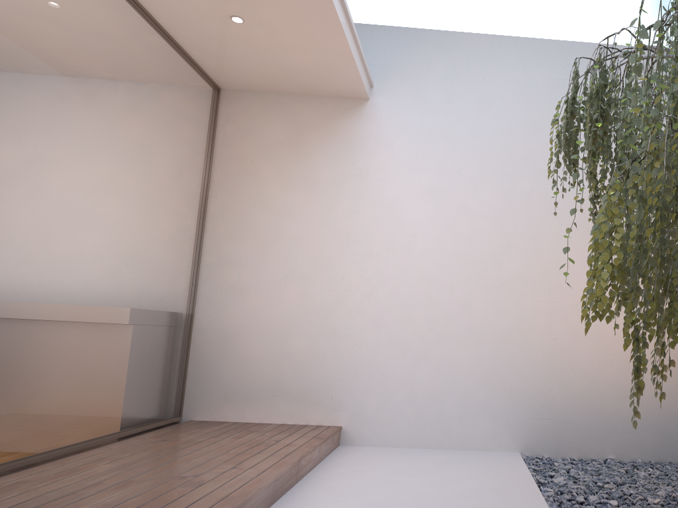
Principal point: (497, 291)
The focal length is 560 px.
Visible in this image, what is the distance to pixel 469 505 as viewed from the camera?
8.99 feet

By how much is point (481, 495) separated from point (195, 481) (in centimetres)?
135

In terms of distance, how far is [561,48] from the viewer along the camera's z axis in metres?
4.39

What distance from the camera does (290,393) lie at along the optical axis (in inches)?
159

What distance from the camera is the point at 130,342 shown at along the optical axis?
3.30 metres

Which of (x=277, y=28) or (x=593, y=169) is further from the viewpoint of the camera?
(x=277, y=28)

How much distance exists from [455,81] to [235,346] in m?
2.57

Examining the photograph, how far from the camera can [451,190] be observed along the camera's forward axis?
4243 mm

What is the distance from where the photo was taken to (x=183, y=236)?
383 cm

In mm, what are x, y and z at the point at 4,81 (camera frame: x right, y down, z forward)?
(-2033, -865, 2284)

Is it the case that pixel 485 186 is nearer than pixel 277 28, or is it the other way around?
pixel 277 28

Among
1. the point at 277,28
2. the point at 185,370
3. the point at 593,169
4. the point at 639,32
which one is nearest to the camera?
the point at 639,32

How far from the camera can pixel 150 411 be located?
11.7ft

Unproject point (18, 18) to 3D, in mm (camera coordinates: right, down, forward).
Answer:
(-2020, -1144, 2333)

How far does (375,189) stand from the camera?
421 cm

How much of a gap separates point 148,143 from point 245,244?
3.21 ft

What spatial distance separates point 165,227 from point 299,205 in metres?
0.91

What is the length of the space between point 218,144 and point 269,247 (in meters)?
0.88

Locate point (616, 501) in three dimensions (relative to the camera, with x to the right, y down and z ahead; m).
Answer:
(0.67, 1.13, 2.99)

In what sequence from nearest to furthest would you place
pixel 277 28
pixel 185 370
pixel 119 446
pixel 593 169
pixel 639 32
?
pixel 639 32 → pixel 593 169 → pixel 119 446 → pixel 277 28 → pixel 185 370

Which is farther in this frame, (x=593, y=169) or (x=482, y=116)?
(x=482, y=116)

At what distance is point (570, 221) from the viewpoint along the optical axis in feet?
14.0

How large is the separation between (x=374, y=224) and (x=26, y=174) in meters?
2.09
